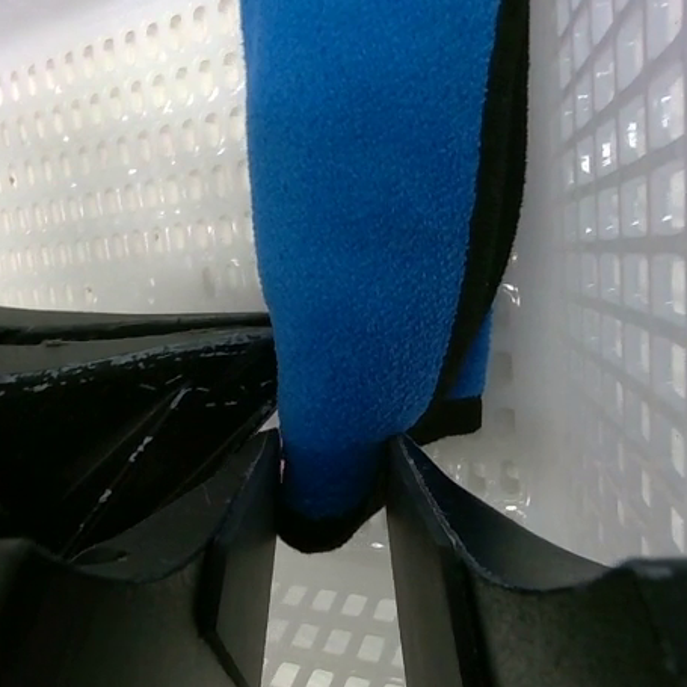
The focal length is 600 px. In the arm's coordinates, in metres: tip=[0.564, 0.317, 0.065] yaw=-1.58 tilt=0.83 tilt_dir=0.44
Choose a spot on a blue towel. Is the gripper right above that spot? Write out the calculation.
Blue towel: at (387, 106)
Spot straight below the gripper: (331, 443)
Gap right in the image ~ 0.018 m
Gap up in the image ~ 0.074 m
Image right, in the arm's axes = (cos(yaw), sin(yaw)) = (cos(-1.58), sin(-1.58)) = (-0.009, -1.000)
Image up, in the arm's axes = (-sin(yaw), cos(yaw)) = (1.000, -0.009)
Move = gap right * image right + gap up * image up = 0.018 * (-0.009, -1.000) + 0.074 * (1.000, -0.009) = (0.074, -0.019) m
Target = tip + move = (0.564, 0.317) + (0.074, -0.019) = (0.638, 0.298) m
Distance to move = sqrt(0.074**2 + (-0.019)**2) = 0.076 m
Lined up (within 0.02 m)? 0.076 >= 0.02, so no
